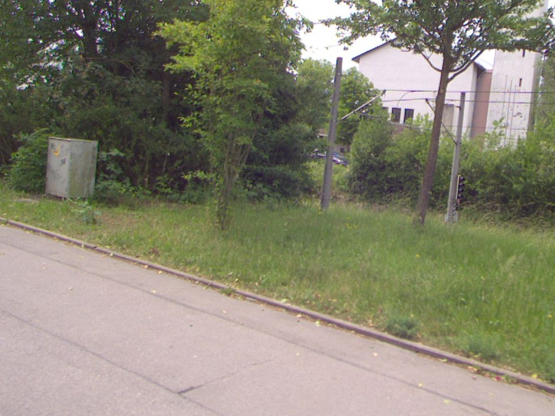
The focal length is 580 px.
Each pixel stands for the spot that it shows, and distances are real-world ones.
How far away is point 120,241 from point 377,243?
136 inches

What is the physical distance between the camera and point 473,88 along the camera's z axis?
206 ft

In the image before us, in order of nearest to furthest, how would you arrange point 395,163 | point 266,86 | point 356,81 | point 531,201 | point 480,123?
1. point 266,86
2. point 531,201
3. point 395,163
4. point 356,81
5. point 480,123

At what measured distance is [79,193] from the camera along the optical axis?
36.4 ft

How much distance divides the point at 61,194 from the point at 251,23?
490 cm

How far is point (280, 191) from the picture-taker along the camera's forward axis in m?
13.9

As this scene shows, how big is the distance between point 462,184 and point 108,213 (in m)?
20.5

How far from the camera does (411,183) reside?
1374 inches

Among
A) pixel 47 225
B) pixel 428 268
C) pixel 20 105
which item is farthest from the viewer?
pixel 20 105

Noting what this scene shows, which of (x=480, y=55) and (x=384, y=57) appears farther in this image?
(x=384, y=57)

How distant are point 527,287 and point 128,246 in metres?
4.70

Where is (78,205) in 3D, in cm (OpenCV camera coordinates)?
(-301, -5, 952)

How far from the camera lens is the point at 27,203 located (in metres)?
10.1

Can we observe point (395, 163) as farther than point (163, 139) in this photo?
Yes

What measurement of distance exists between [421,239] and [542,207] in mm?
22953

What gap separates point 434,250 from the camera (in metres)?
7.68

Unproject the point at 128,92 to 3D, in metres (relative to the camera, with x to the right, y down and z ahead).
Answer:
(-3.35, -2.55, 13.78)

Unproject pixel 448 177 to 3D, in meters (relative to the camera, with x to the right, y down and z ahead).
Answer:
(9.88, -1.69, 32.45)

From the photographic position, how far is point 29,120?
13051mm

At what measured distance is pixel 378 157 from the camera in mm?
37613

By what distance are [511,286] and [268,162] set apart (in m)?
9.07

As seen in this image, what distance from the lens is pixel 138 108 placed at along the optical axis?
13.3 metres

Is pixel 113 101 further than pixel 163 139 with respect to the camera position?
Yes
